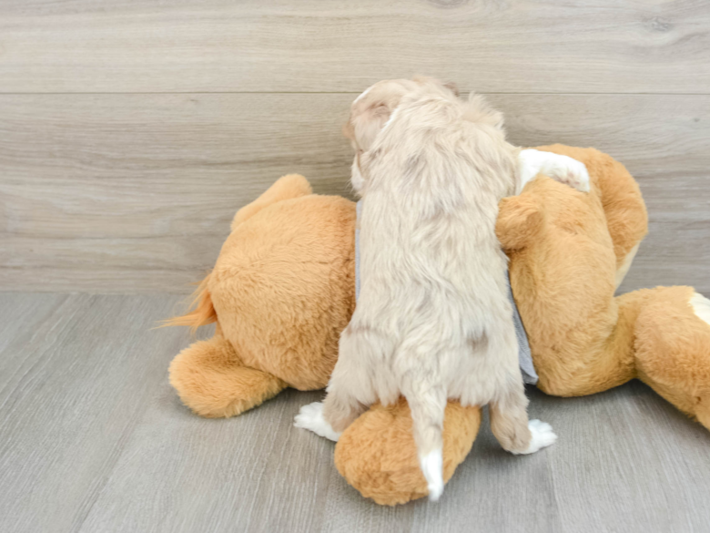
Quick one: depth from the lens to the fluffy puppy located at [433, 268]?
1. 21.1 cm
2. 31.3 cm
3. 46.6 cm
3. 46.6 cm
